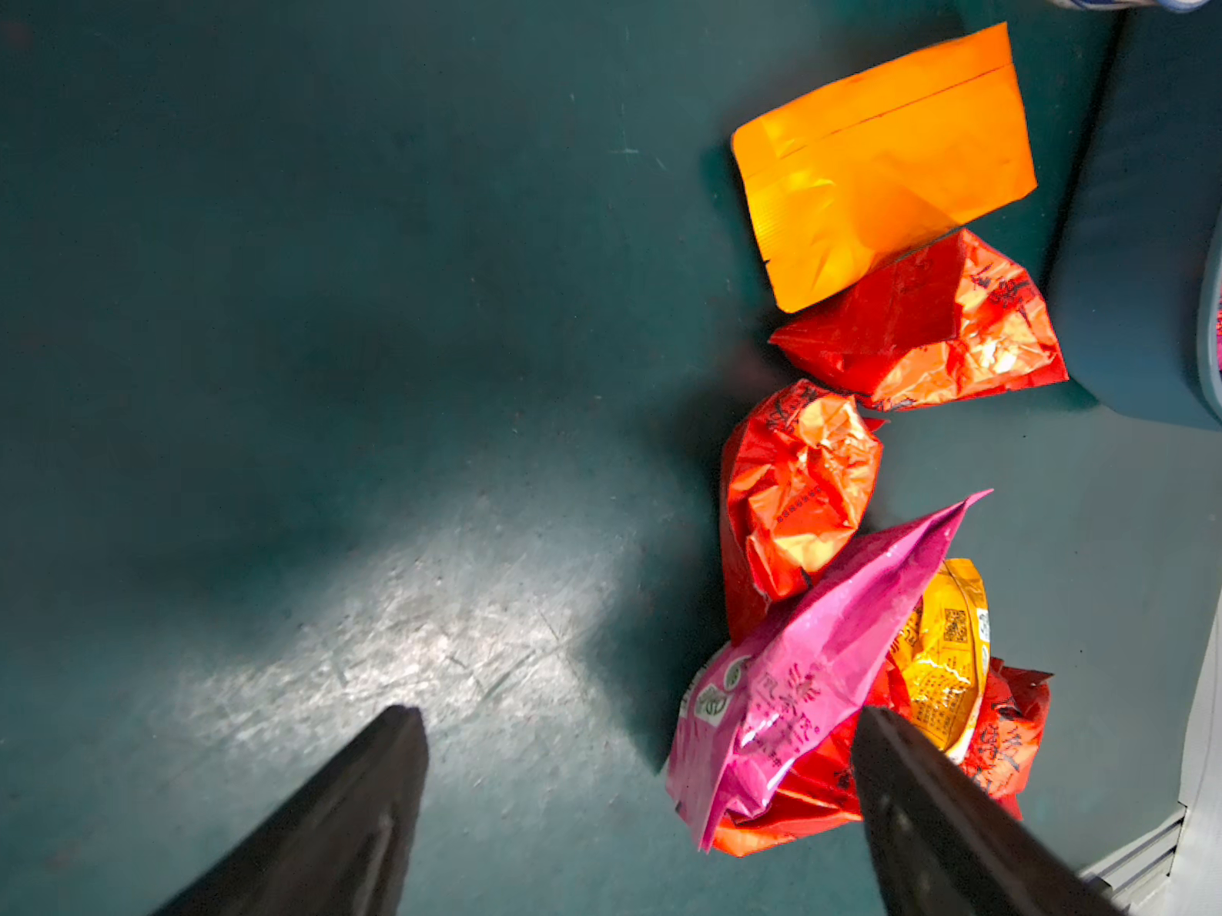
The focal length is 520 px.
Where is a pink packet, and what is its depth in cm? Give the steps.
Pixel: (785, 684)
Opposite edges: (676, 802), (942, 510)
Apparent size = √((942 − 676)² + (802 − 510)²) = 395 px
True size ≈ 12.0 cm
Distance from the camera = focal length × true size ÷ apparent size = 520 × 12.0 ÷ 395 = 15.8 cm
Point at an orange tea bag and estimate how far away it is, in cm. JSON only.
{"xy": [892, 155], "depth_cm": 16.5}
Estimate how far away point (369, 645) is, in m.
0.132
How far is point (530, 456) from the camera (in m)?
0.145
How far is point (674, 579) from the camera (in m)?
0.175
